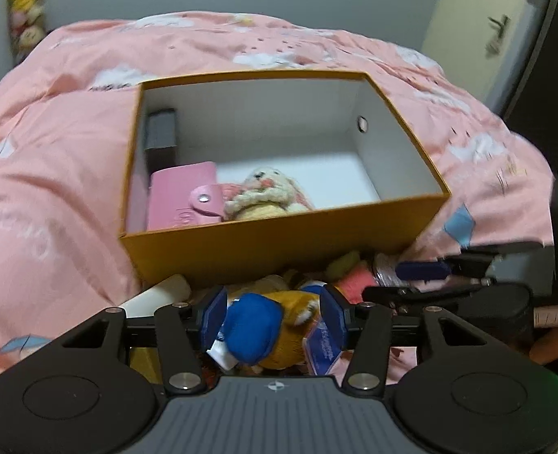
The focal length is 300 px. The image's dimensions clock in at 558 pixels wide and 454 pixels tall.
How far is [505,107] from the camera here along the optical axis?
1692 mm

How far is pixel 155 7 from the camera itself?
1512mm

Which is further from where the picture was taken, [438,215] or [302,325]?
[438,215]

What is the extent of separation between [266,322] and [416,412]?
0.135m

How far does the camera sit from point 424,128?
431 millimetres

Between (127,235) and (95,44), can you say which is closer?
(127,235)

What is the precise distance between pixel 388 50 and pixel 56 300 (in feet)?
4.453

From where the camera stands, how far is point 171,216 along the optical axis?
11.01 inches

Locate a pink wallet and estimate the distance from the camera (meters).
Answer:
[179, 200], 0.289 meters

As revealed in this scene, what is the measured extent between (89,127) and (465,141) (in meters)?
0.628

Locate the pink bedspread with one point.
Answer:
(49, 150)

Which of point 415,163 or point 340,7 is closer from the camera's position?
point 415,163

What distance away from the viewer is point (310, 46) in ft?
2.716

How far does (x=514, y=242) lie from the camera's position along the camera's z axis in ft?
0.676

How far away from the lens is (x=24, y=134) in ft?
1.087

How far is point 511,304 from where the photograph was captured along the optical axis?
0.132 m

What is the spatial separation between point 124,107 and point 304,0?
6.673 feet

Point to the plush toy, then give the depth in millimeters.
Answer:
[273, 333], 178 millimeters

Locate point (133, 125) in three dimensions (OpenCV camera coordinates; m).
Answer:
(-0.145, -0.100, 0.267)

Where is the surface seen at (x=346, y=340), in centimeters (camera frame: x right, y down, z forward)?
(2.3, 3.9, 9.8)
